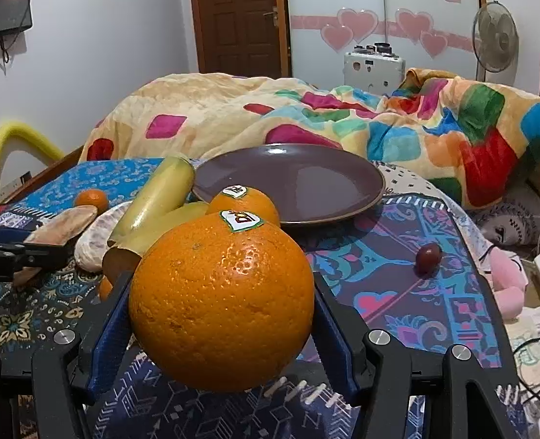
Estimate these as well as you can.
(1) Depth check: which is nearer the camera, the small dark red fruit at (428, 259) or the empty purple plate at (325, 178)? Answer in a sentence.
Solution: Looking at the small dark red fruit at (428, 259) and the empty purple plate at (325, 178), what sits nearer the lens is the small dark red fruit.
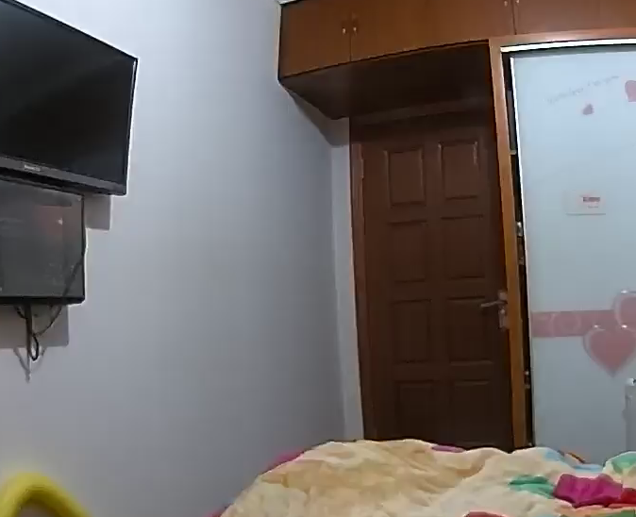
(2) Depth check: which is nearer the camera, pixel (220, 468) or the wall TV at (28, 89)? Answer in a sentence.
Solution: Looking at pixel (220, 468) and the wall TV at (28, 89), what sits nearer the lens is the wall TV at (28, 89).
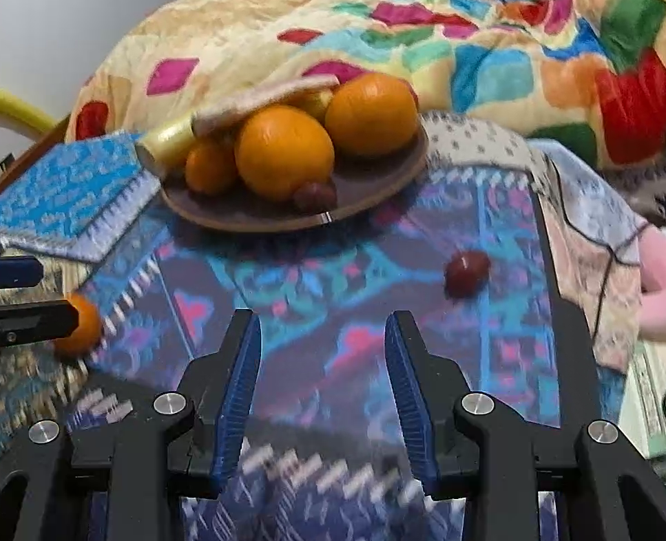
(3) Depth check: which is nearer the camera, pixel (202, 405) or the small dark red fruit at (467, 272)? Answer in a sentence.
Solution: Looking at pixel (202, 405) and the small dark red fruit at (467, 272), what sits nearer the lens is pixel (202, 405).
